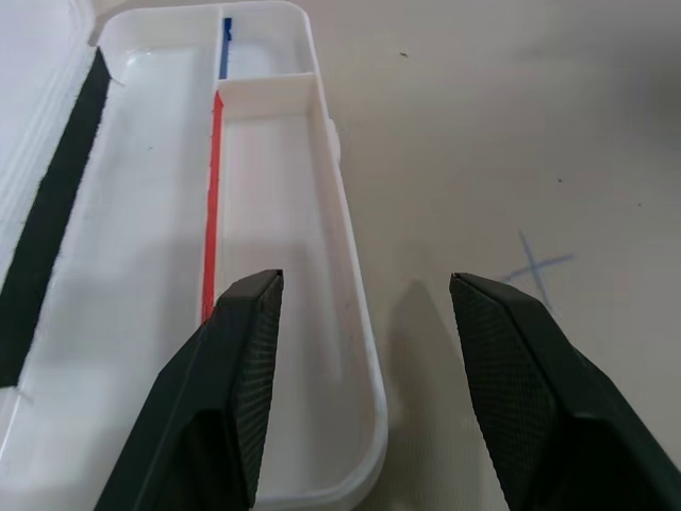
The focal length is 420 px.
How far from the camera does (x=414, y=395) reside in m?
0.100

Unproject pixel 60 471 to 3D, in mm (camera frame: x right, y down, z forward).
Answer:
(-63, 48, 93)

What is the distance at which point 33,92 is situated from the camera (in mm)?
139

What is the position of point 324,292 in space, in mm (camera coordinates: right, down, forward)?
(-4, 10, 119)

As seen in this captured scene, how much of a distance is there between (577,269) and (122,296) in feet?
0.425

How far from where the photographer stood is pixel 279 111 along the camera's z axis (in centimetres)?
15.7

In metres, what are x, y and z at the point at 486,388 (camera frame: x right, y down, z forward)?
(0.028, 0.025, 0.080)

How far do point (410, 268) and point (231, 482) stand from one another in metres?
0.075

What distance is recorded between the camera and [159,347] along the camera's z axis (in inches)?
4.32

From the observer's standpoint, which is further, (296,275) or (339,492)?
(296,275)

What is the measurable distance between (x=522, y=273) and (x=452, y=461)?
0.057 meters

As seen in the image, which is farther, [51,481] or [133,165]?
[133,165]

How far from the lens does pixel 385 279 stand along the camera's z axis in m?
0.120

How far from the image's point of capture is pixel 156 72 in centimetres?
17.3

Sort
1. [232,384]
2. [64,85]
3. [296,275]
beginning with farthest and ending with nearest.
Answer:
[64,85] > [296,275] > [232,384]

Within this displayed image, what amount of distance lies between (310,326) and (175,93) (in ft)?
0.377

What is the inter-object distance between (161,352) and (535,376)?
0.089 metres

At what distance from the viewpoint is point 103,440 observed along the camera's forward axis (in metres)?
0.097

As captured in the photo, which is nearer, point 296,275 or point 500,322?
point 500,322

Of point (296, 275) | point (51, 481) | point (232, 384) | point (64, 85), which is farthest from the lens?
point (64, 85)

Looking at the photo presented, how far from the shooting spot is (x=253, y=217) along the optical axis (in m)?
0.134

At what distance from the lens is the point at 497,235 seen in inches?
5.02

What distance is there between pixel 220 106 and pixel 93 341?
90 millimetres
